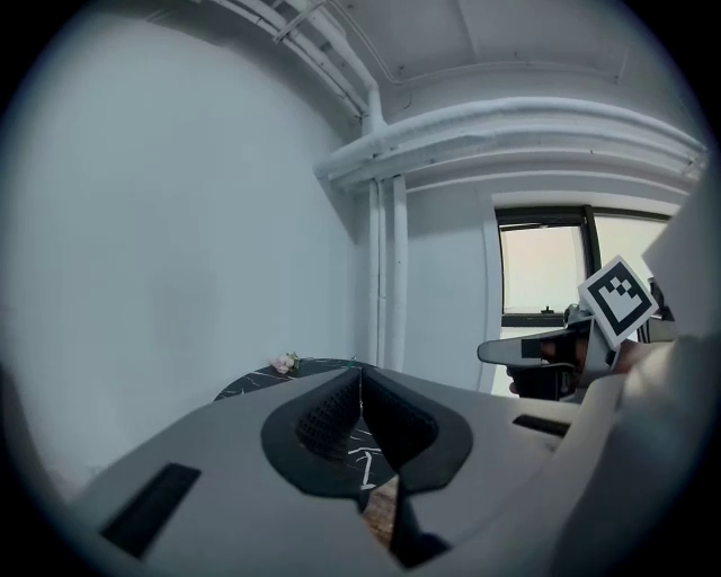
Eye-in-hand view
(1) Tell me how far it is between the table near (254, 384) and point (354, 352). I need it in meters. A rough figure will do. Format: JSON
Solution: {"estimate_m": 1.04}
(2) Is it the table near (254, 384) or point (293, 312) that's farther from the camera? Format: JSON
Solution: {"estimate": "point (293, 312)"}
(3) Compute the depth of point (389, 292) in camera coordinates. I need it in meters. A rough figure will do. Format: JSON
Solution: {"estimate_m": 1.22}
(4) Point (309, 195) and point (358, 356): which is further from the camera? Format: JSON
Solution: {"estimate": "point (358, 356)"}
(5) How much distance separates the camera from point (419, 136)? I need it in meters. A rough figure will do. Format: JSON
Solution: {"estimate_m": 0.78}
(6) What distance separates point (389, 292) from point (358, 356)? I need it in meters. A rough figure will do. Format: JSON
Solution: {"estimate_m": 0.77}
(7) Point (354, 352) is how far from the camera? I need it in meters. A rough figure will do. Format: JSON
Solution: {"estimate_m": 1.60}
